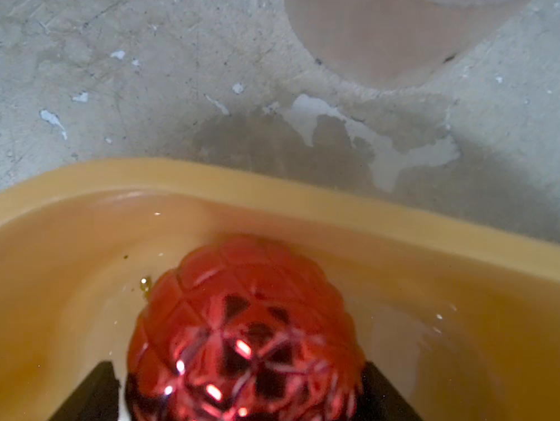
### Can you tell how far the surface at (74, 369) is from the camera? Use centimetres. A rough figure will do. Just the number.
11

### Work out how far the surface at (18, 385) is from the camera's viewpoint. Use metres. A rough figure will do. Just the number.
0.10

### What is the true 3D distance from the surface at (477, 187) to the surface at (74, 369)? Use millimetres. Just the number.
145

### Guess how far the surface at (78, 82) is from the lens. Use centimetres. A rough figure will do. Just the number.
12

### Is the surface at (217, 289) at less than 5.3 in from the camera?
Yes.

